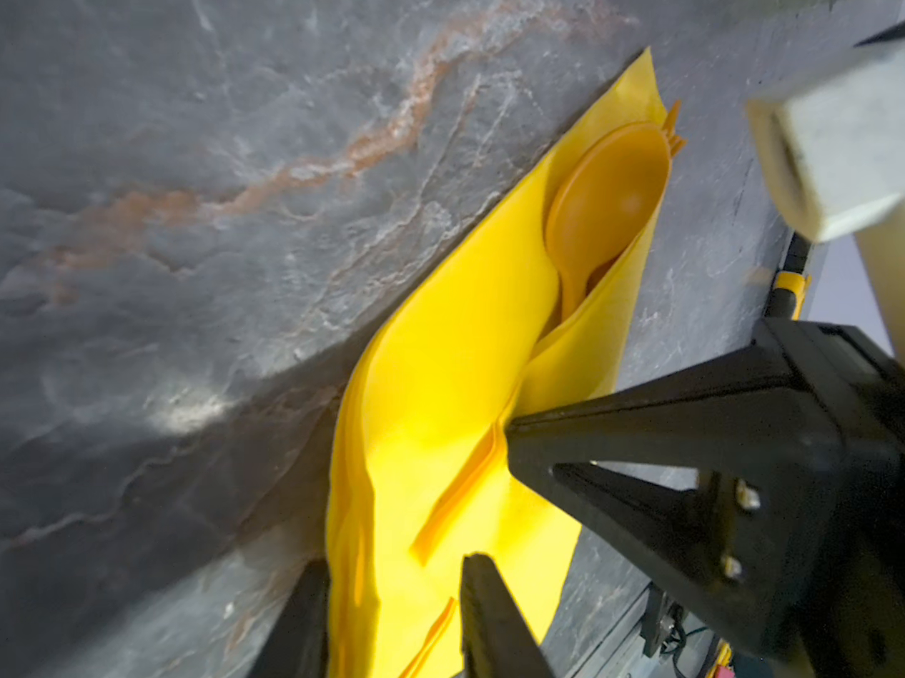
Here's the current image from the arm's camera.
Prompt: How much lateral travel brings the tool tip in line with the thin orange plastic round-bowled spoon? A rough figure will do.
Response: Probably 7 cm right.

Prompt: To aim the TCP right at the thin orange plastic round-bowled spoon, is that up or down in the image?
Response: It's up.

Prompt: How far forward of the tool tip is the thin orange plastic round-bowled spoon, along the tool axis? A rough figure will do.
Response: 8 cm.

